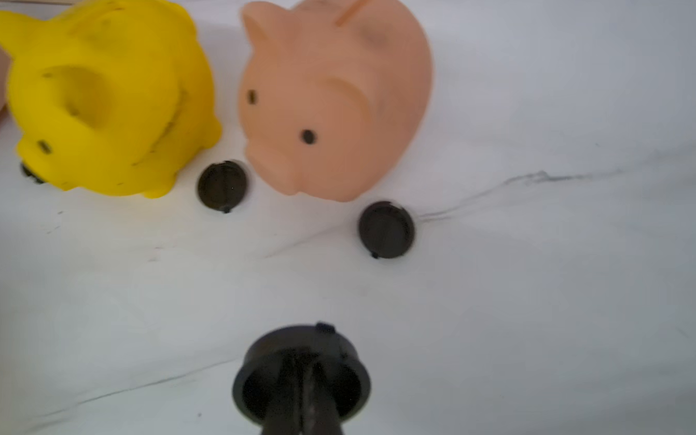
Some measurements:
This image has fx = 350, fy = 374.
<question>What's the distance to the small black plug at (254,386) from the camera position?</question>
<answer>I'd say 9.4 centimetres.</answer>
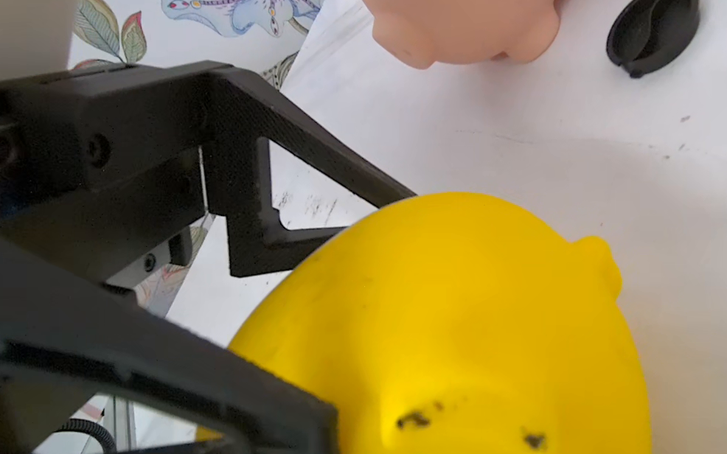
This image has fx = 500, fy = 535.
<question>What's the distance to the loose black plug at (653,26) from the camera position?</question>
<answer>I'd say 18.2 centimetres.</answer>
